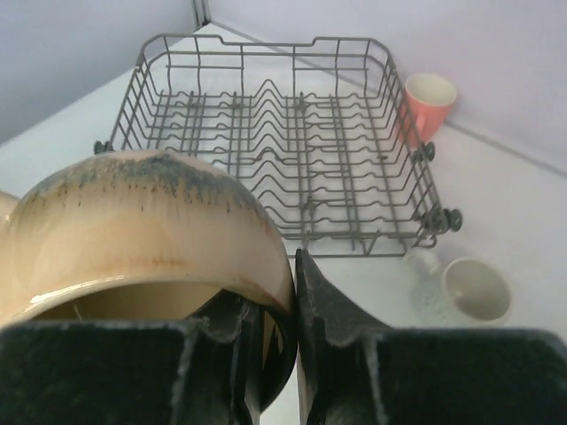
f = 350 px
To slide the white mug to the horizontal centre of the photo, which way should it move, right or left? Return JSON.

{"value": "left"}

From which side should air be blown at the white mug to move it away from the photo's middle, left or right? Return JSON.

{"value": "left"}

